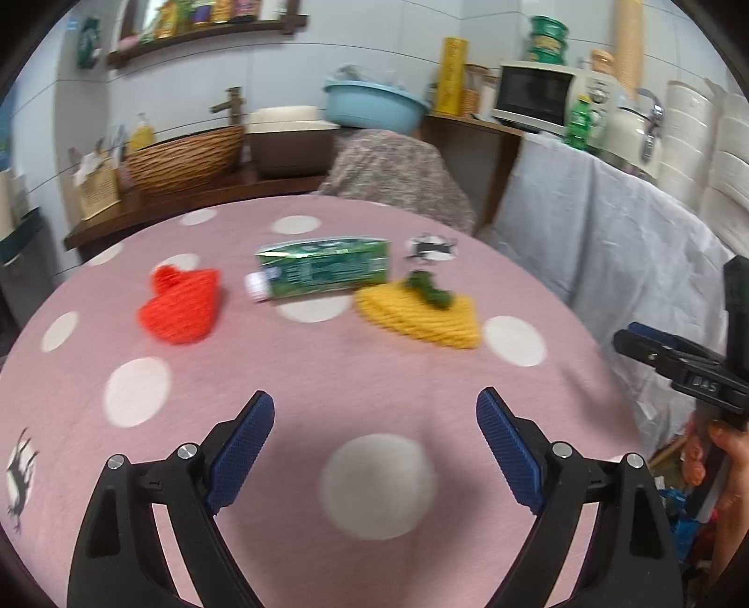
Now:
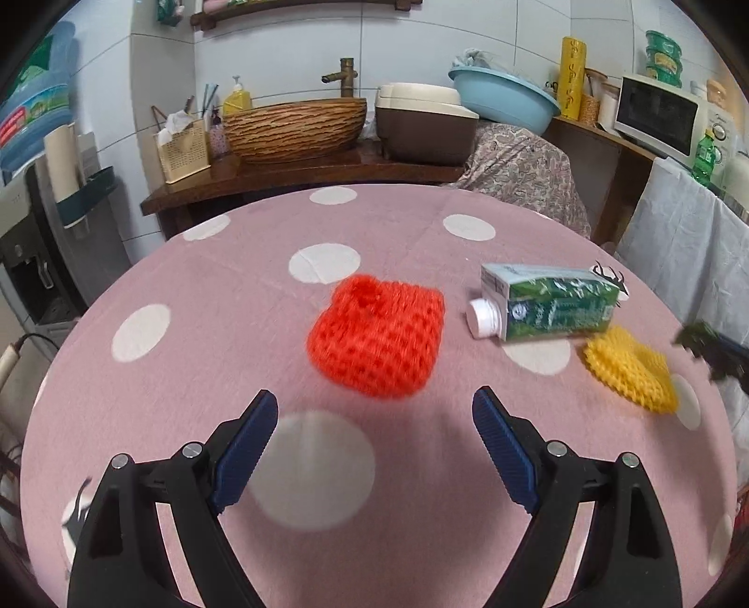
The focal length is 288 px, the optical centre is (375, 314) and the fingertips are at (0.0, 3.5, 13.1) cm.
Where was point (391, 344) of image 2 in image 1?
[170, 306]
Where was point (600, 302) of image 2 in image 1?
[361, 256]
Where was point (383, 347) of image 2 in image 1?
[166, 308]
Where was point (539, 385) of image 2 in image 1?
[302, 330]
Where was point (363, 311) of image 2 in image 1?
[161, 288]
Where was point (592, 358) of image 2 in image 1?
[363, 304]
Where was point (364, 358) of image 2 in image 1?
[157, 317]
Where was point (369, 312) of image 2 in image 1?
[164, 288]
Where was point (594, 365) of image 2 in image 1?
[366, 309]
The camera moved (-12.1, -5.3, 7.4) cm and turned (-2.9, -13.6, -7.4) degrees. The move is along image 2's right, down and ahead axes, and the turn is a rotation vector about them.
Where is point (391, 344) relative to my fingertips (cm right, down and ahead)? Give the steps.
In image 1: (170, 306)
Lens distortion: too large to triangulate
Depth by eye ≈ 15.1 cm
Right of the camera = (x - centre x) * depth / focal length = (391 - 375) * 15.1 / 288 = 0.8 cm
Down from the camera = (y - centre y) * depth / focal length = (344 - 314) * 15.1 / 288 = 1.6 cm
Offset = (right, down, depth) - fingertips = (0.8, 1.6, 15.1) - (0.0, 3.5, 13.1) = (0.8, -1.9, 2.0) cm
Would closing now pinch that exact spot? no
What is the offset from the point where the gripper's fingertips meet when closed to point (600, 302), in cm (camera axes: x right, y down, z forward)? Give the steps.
In image 1: (361, 256)
Lens distortion: too large to triangulate
Depth by eye ≈ 17.6 cm
Right of the camera ≈ 17.7 cm
Down from the camera ≈ -0.9 cm
Offset = (right, down, depth) - fingertips = (17.7, -0.9, 17.6) - (0.0, 3.5, 13.1) = (17.7, -4.4, 4.5) cm
Would closing now pinch that exact spot? no
